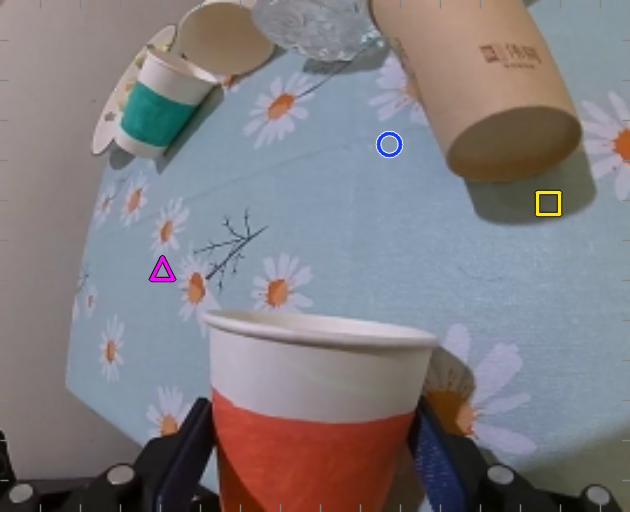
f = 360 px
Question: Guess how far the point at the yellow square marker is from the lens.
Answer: ~11.7 centimeters

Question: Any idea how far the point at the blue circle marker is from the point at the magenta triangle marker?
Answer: ~19.5 centimeters

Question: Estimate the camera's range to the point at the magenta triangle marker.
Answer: ~26.9 centimeters

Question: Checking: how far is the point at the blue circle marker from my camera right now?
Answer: ~16.9 centimeters

